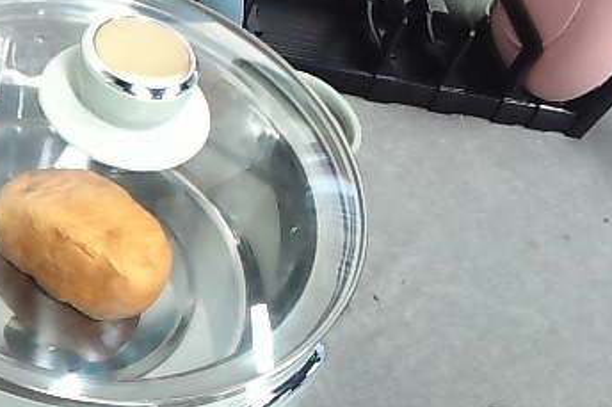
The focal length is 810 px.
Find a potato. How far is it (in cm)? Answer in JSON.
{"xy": [70, 228], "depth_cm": 36.9}
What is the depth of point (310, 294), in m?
0.354
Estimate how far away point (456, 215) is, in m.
0.609
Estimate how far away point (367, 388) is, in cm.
49.0
